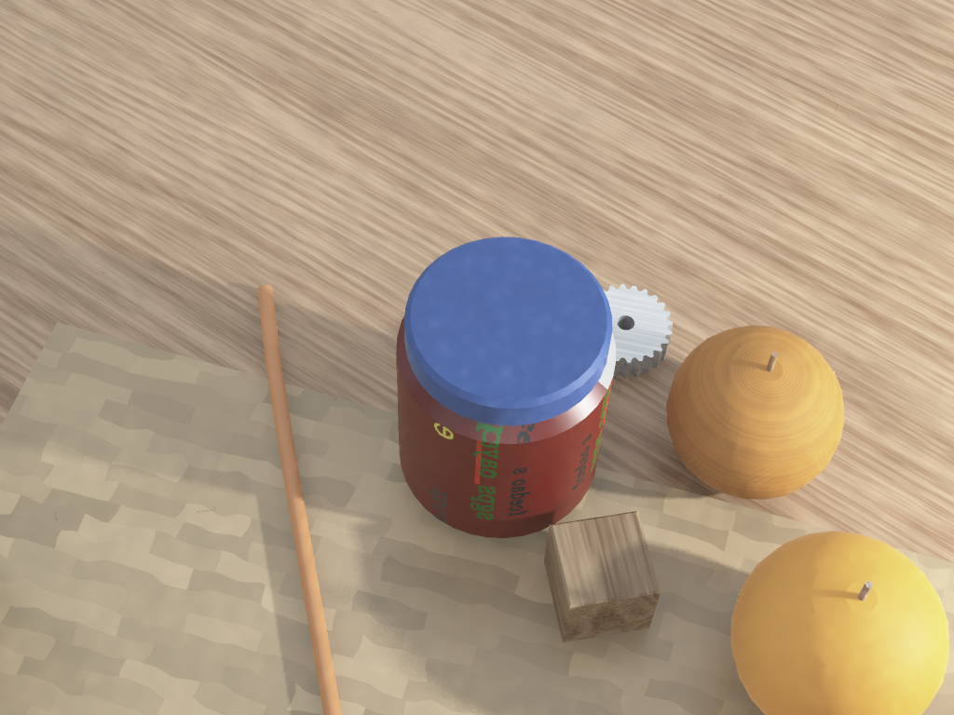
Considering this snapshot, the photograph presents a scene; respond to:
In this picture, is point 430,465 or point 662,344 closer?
point 430,465

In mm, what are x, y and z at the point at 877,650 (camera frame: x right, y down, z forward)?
(129, 95, 499)

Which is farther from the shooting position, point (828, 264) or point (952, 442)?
point (828, 264)

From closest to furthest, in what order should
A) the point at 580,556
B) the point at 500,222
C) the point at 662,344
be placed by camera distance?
the point at 580,556 → the point at 662,344 → the point at 500,222

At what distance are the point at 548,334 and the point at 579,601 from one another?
0.313 feet

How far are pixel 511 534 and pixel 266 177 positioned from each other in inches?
8.15

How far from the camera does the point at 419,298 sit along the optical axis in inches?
20.84

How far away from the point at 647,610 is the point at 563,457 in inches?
2.55

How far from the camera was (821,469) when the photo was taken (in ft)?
1.889

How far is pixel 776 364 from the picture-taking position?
1.844 feet

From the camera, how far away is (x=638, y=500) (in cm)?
59.9

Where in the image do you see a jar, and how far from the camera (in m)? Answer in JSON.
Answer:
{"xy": [503, 385], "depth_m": 0.511}

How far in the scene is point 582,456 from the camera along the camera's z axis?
0.555m

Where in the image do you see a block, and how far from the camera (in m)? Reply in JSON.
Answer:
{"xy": [601, 576], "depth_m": 0.545}

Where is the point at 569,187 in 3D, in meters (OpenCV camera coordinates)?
(0.041, -0.075, 0.683)

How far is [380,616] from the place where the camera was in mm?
570

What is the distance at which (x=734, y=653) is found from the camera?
0.533m

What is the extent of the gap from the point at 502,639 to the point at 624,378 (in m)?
0.124

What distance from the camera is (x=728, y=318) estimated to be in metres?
0.647
